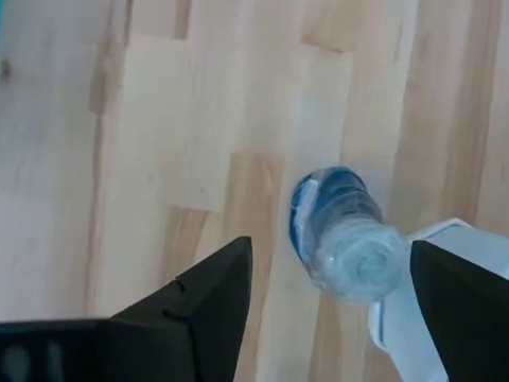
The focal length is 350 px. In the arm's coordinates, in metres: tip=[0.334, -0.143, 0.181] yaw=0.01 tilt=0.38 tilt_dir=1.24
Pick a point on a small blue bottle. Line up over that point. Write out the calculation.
Small blue bottle: pixel (336, 236)
Where the gripper would land: (327, 247)
Offset right in the picture ≈ 0.004 m
Offset up in the picture ≈ 0.003 m
Picture right, in the arm's axes = (cos(yaw), sin(yaw)) = (cos(0.01), sin(0.01)) = (1.000, 0.010)
Picture up, in the arm's axes = (-sin(yaw), cos(yaw)) = (-0.010, 1.000)
Move = offset right × picture right + offset up × picture up = 0.004 × (1.000, 0.010) + 0.003 × (-0.010, 1.000) = (0.004, 0.003) m
Target = tip + move = (0.334, -0.143) + (0.004, 0.003) = (0.338, -0.140) m
Length of the move = √(0.004² + 0.003²) = 0.005 m
Already lined up (within 0.02 m)? 0.005 < 0.02, so yes
